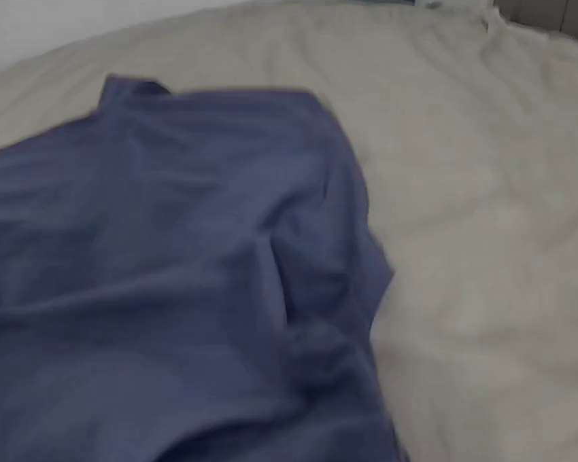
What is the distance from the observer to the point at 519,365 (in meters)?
0.151

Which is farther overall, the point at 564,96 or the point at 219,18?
the point at 219,18

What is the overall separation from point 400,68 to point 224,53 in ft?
0.749

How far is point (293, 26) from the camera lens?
59.1 cm

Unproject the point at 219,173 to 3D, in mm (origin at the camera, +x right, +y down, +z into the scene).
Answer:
(-46, -39, 258)

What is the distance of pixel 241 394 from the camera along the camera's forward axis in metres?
0.178

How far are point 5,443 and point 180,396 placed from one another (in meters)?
0.121

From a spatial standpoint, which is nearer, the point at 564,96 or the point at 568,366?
the point at 568,366

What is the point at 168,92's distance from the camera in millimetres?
343

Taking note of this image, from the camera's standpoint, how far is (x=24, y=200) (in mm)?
274

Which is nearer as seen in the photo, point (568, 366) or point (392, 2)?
point (568, 366)

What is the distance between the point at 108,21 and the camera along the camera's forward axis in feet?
2.948

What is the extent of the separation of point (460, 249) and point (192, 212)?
0.158 meters

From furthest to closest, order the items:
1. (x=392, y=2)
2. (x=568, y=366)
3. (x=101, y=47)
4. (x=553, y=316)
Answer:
(x=392, y=2)
(x=101, y=47)
(x=553, y=316)
(x=568, y=366)

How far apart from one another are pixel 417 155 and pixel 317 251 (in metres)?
0.129

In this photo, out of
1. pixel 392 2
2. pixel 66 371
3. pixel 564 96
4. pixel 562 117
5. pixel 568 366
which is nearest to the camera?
pixel 568 366

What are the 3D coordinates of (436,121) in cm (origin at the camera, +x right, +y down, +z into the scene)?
(12.4, -9.9, 31.3)

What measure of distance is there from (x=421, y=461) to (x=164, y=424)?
0.402 feet

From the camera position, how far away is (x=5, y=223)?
250 mm

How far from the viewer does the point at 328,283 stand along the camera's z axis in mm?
184

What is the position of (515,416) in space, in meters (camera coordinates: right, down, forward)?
(0.099, 0.077, 0.133)

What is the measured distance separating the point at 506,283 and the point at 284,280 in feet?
0.393

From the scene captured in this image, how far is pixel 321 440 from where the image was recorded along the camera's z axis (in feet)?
0.511
